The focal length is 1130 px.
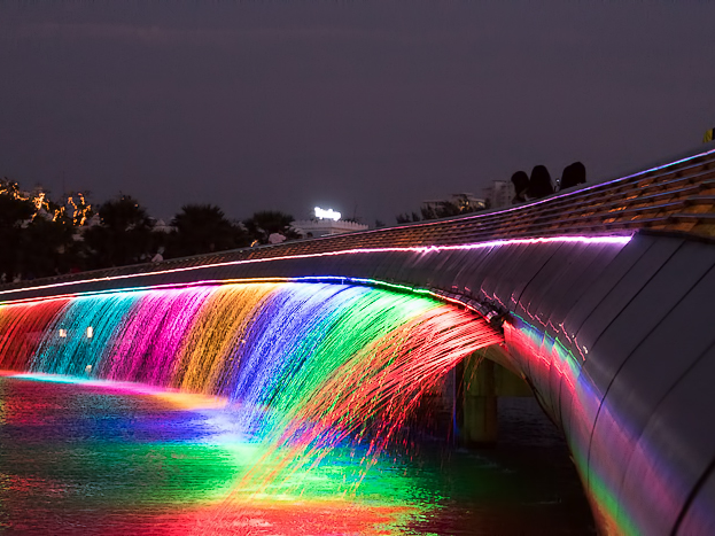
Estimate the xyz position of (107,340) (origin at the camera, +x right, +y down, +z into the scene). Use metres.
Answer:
(-6.99, 2.02, 31.77)

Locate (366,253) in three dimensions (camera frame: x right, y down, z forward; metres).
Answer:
(0.16, -0.26, 19.53)

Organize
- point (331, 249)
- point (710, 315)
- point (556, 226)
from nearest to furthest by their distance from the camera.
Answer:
point (710, 315)
point (556, 226)
point (331, 249)

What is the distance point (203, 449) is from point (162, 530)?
4.58m

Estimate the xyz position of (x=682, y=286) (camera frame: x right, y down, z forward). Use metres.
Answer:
(1.13, 0.06, 3.92)

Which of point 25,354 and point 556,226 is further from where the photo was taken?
point 25,354

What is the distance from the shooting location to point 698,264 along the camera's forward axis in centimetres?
394

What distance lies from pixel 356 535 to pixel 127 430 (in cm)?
755

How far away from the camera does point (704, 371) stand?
3.03m

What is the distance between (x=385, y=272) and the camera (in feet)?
55.4

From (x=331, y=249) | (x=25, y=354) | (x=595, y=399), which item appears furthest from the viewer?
(x=25, y=354)

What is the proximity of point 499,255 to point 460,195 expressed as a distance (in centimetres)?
6825

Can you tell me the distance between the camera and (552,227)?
912 cm

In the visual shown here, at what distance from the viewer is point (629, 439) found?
3.42 meters

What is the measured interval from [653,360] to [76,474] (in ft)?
30.1

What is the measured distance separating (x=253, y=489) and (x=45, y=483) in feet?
7.09

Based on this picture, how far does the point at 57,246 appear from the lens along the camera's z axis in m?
67.2

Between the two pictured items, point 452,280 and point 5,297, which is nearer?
point 452,280

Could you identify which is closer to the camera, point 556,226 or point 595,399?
point 595,399

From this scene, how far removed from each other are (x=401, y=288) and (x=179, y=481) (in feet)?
16.5

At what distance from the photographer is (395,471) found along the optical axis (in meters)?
12.5

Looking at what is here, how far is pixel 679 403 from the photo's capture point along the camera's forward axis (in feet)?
9.94

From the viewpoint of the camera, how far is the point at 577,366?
16.5 feet
